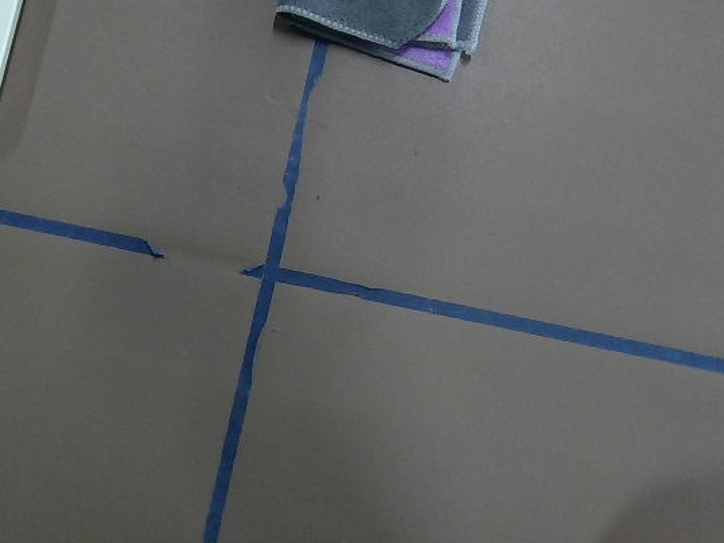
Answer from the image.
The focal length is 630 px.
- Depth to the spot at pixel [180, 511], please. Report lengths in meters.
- 0.420 metres
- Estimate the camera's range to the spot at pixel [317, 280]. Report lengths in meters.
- 0.428 metres
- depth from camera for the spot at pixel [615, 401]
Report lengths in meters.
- 0.430 metres
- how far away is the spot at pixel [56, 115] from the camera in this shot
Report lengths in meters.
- 0.427 metres
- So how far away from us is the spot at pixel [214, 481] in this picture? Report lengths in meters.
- 0.422 metres
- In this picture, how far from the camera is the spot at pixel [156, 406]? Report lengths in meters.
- 0.422 metres
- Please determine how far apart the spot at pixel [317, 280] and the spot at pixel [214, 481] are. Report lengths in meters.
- 0.150 metres
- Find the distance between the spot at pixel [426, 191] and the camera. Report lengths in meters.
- 0.432 metres
